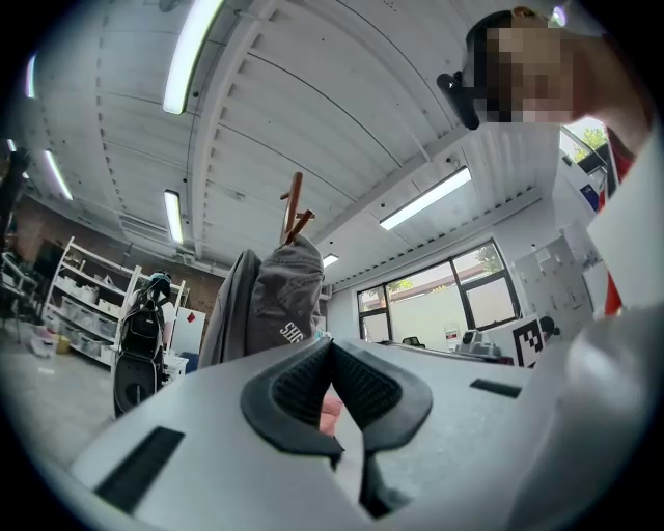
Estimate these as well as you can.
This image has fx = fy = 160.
Depth to the surface at (188, 292), please.
2.70 metres.
Depth to the surface at (413, 268), please.
3.37 metres.
Depth to the surface at (372, 159), please.
1.52 metres.
Depth to the surface at (445, 224), please.
2.46 metres.
Depth to the surface at (361, 300), please.
4.41 metres.
Depth to the surface at (283, 139), please.
1.30 metres.
Estimate the distance that separates the surface at (413, 268) and the surface at (445, 224).
1.24 metres.
Between the surface at (194, 308) and the surface at (283, 139), what's the distance?
3.63 metres.
